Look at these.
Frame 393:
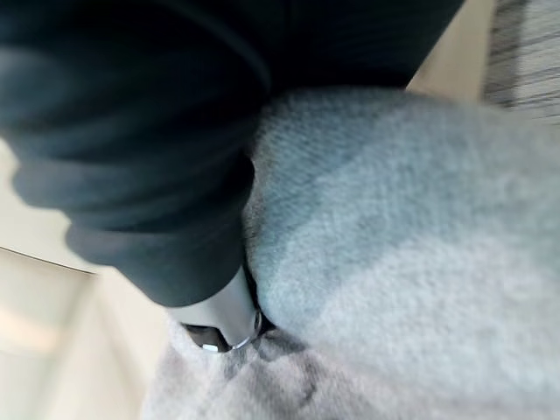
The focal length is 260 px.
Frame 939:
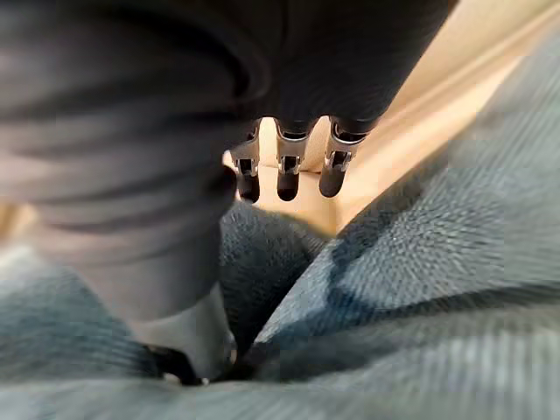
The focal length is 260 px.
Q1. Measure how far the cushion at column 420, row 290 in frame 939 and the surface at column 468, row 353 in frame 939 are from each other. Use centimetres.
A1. 2.7

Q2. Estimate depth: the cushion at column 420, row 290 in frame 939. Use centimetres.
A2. 8.1

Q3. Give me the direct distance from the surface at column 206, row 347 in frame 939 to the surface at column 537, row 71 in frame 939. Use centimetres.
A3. 16.7

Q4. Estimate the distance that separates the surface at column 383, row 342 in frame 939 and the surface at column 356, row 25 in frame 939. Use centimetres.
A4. 7.4

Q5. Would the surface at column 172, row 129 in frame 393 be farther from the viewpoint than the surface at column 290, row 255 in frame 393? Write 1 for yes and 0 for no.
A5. 0

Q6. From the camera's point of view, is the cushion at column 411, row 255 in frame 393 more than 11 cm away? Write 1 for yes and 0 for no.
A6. 0

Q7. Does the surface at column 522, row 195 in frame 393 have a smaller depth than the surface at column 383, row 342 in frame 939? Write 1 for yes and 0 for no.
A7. 1

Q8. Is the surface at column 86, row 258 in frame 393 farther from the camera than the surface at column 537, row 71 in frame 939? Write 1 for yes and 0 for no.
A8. 0

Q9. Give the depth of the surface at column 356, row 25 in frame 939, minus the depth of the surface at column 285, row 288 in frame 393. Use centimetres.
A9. -2.1

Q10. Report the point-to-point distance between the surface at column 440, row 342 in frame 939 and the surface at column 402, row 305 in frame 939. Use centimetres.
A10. 1.9

